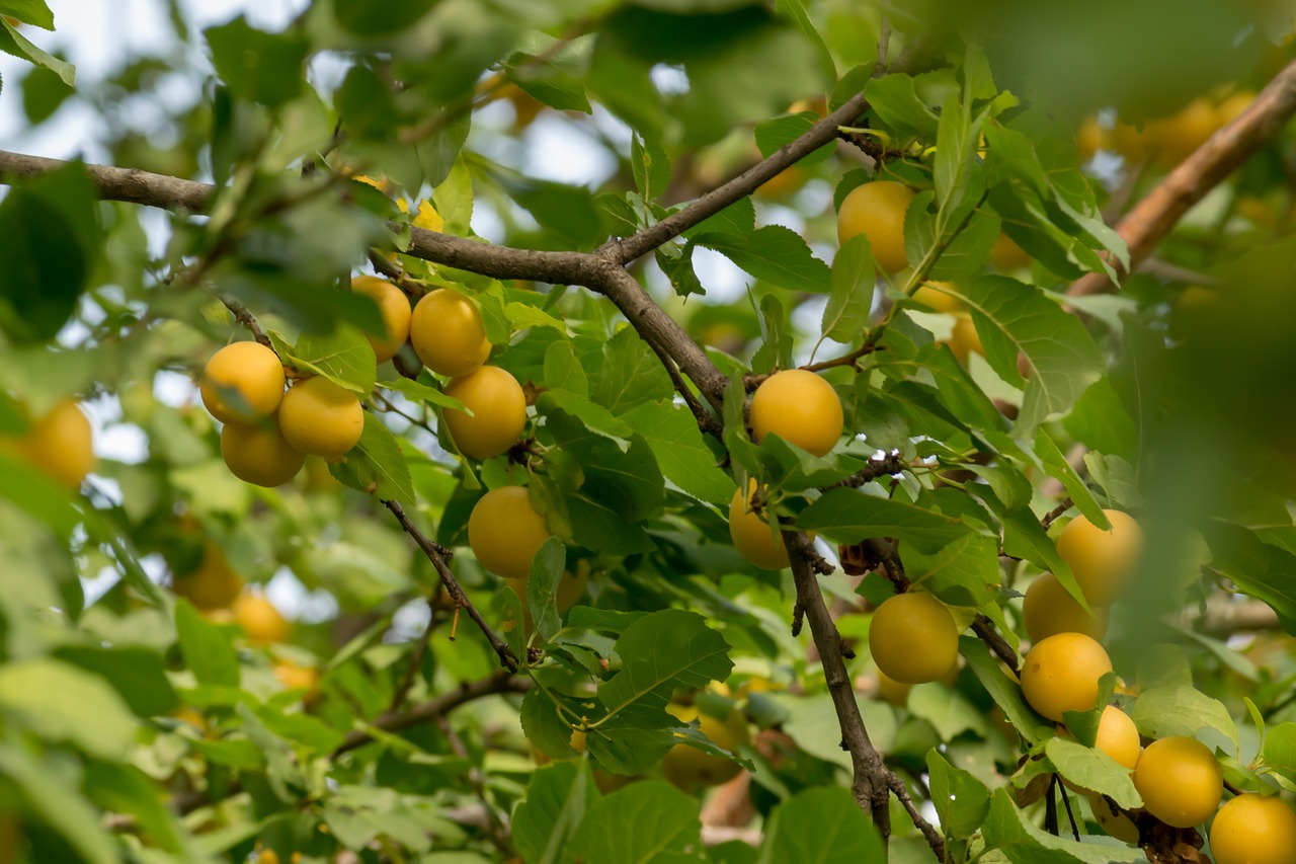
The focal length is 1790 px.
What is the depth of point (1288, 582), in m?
0.578
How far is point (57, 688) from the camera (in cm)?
36.3
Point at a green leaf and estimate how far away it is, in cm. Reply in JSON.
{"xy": [879, 521], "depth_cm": 53.2}
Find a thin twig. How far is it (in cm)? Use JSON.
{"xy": [453, 582], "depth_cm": 62.7}
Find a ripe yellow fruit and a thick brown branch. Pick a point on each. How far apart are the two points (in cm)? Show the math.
Ripe yellow fruit: pixel (797, 410), depth ≈ 53.3 cm
Thick brown branch: pixel (736, 184), depth ≈ 58.6 cm
Difference in the image plane ≈ 7.6 cm
Depth difference = 58.6 − 53.3 = 5.3 cm
Distance = √(difference in the image plane² + depth difference²) = √(7.6² + 5.3²) = 9.3 cm
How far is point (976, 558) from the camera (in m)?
0.567
